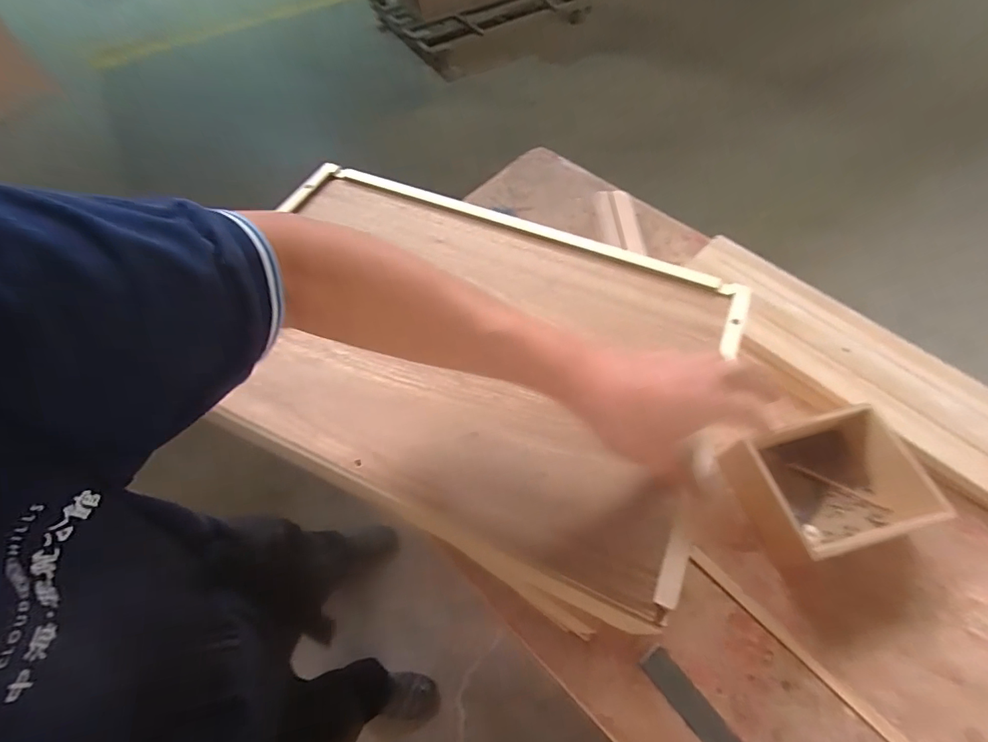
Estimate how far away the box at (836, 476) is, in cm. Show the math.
Edges: (742, 512), (915, 458)
Physical size ≈ 25.7 cm
Size in pixels = √((915 − 742)² + (512 − 458)²) = 181 px
Focal length ≈ 440 px
Depth = focal length × physical size / size in pixels = 440 × 25.7 / 181 = 62.5 cm
